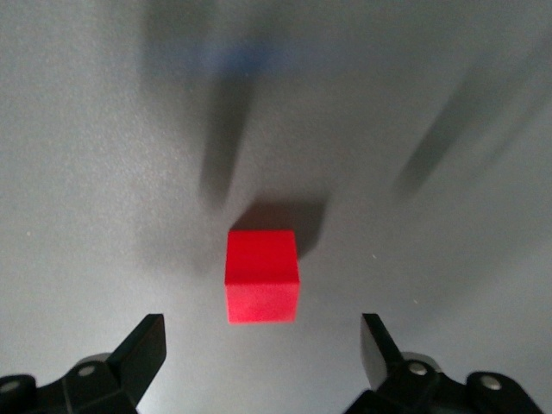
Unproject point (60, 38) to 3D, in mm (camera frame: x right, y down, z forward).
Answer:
(-76, -59, 115)

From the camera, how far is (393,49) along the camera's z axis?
0.403 ft

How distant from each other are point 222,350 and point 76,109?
0.686 feet

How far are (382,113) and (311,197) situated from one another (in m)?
0.052

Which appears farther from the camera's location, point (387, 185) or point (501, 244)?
point (501, 244)

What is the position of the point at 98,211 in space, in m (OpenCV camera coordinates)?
(-0.090, 0.002, 0.167)

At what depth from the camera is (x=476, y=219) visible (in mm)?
184

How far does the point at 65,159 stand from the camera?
146mm

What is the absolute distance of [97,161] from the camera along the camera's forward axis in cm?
14.8

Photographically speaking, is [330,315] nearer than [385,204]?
No

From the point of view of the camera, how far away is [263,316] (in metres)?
0.164

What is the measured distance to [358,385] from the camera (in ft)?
1.079

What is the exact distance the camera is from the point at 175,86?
0.128 meters

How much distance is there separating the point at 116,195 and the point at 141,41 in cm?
7.5

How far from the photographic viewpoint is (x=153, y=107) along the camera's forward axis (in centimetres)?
13.3

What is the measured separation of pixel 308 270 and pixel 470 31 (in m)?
0.143

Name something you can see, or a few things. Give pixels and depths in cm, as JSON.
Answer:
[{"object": "red cube", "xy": [263, 287], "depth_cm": 15.0}]

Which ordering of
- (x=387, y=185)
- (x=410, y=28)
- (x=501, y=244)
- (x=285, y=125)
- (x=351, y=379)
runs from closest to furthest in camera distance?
(x=410, y=28)
(x=285, y=125)
(x=387, y=185)
(x=501, y=244)
(x=351, y=379)
